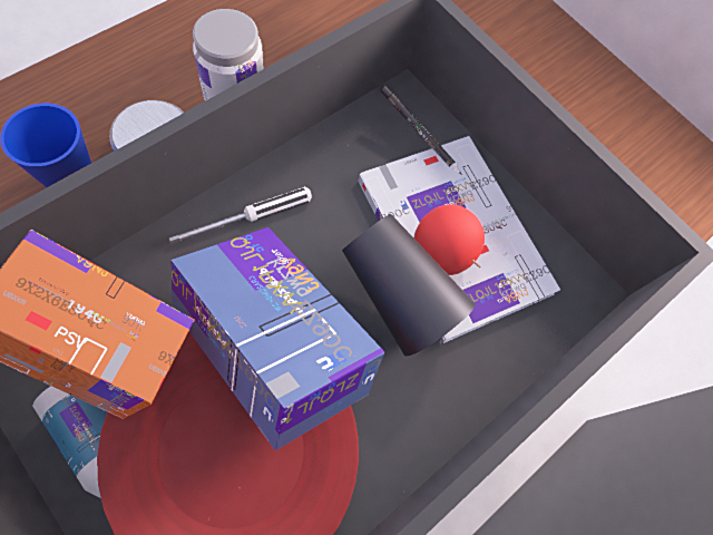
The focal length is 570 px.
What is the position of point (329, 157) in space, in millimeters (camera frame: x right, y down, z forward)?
(-31, -125, 654)

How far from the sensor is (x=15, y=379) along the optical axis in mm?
531

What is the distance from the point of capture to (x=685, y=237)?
0.523 metres

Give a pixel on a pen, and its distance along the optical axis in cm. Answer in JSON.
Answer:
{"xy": [422, 132], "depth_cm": 63.7}

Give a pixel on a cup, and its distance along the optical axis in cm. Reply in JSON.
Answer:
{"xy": [407, 285], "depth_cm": 50.1}

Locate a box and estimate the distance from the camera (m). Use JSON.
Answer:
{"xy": [274, 333], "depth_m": 0.444}

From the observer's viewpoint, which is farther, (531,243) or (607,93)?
(607,93)

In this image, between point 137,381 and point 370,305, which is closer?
point 137,381

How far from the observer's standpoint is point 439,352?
581 mm

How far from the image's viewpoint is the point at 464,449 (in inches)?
20.84

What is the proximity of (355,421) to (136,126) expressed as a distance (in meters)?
0.381

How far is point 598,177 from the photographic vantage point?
563 millimetres

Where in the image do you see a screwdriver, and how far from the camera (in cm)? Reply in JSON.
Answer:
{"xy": [255, 211], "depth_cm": 60.1}

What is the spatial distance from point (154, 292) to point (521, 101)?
42.0 centimetres

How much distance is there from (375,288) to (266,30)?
1.302 feet

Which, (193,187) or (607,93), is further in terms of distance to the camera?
(607,93)

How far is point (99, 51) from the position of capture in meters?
0.681

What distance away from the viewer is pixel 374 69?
0.661 metres

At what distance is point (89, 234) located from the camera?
54.6 centimetres

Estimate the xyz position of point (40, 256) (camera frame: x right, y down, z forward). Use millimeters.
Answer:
(-212, -7, 385)

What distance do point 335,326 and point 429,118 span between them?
1.101 feet
